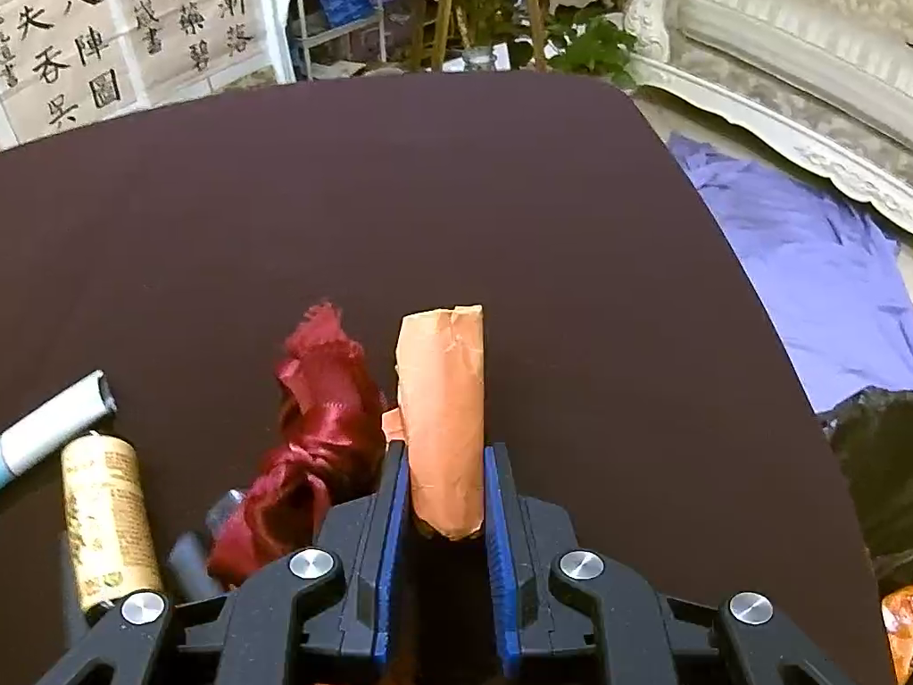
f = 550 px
From this photo, how wide is the orange paper at pixel column 440, row 346? In m, please. 0.022
Could you tell me how long the orange paper at pixel column 440, row 346 is in the real world? In m, please. 0.048
Estimate the distance between the camera and the blue cloth at pixel column 822, row 270. In m, please. 1.068
